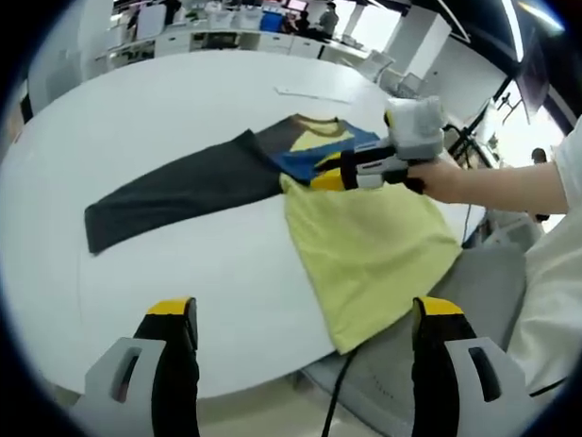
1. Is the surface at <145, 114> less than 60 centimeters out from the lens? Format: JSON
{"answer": true}
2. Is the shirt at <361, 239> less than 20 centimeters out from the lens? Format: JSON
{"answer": false}
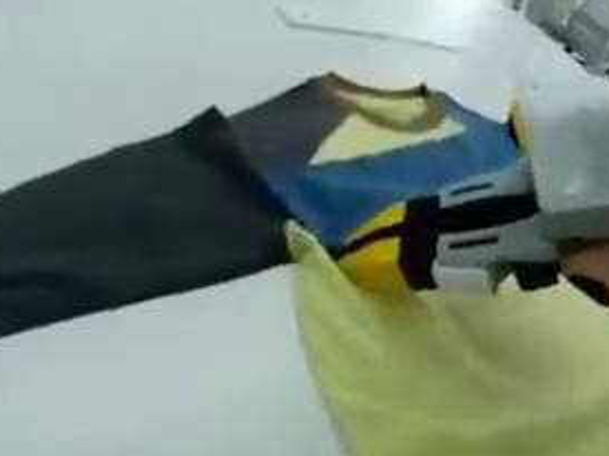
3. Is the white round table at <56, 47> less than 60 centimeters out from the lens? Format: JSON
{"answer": true}
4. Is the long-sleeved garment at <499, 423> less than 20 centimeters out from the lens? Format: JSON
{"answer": false}
